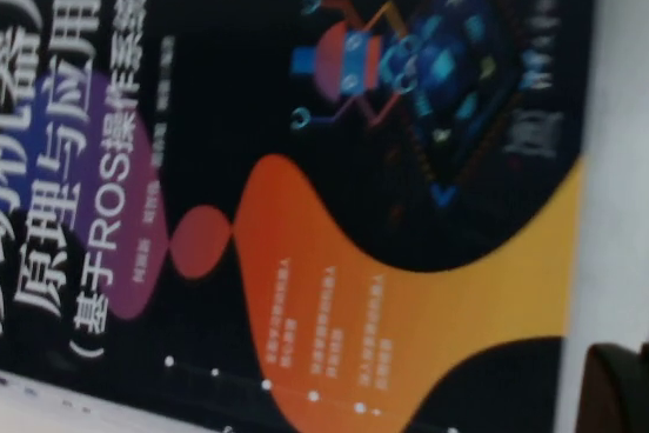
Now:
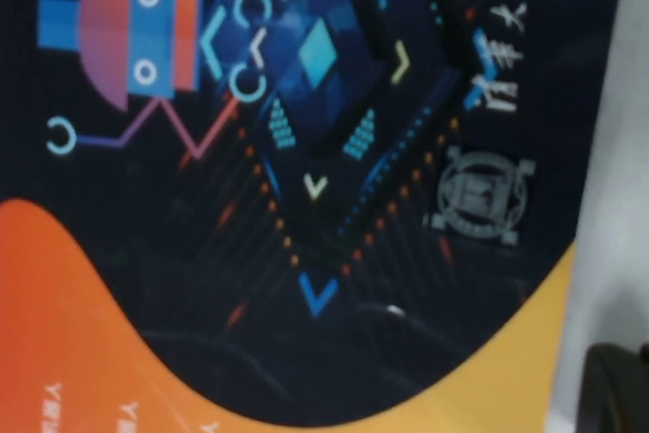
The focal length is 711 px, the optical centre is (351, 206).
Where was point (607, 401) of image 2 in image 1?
on the gripper
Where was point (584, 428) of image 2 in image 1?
on the gripper
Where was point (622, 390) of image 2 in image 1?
on the gripper
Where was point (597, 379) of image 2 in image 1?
on the gripper
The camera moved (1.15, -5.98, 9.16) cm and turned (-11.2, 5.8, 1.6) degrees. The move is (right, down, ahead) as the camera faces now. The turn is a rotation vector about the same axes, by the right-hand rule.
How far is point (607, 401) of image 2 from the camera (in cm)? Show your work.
In image 1: it moves with the camera, so can't triangulate
Estimated depth: about 10.2 cm
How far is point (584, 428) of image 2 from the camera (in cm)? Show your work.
In image 1: it moves with the camera, so can't triangulate
Estimated depth: about 11.6 cm
